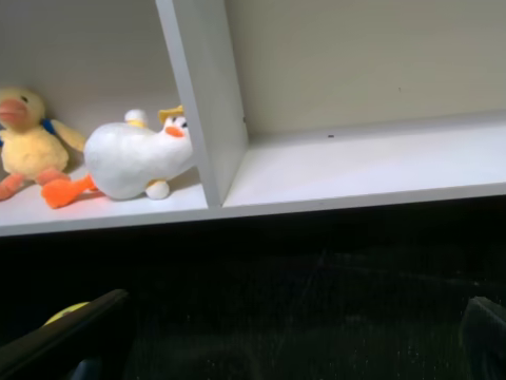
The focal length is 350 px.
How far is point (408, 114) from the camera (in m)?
0.454
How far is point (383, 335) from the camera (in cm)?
28.0
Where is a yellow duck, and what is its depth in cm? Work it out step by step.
Pixel: (24, 141)
Endpoints: (16, 193), (42, 100)
Span in pixels = √((42 − 16)² + (193 − 100)²) = 97 px
True span ≈ 11.4 cm
Depth = focal length × true span ÷ span in pixels = 350 × 11.4 ÷ 97 = 41.1 cm
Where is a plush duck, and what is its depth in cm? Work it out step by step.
Pixel: (137, 157)
Endpoints: (113, 123), (119, 199)
Span in pixels = √((119 − 113)² + (199 − 123)²) = 76 px
True span ≈ 7.3 cm
Depth = focal length × true span ÷ span in pixels = 350 × 7.3 ÷ 76 = 33.6 cm
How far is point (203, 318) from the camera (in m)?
0.319
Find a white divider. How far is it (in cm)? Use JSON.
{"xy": [193, 19], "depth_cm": 27.9}
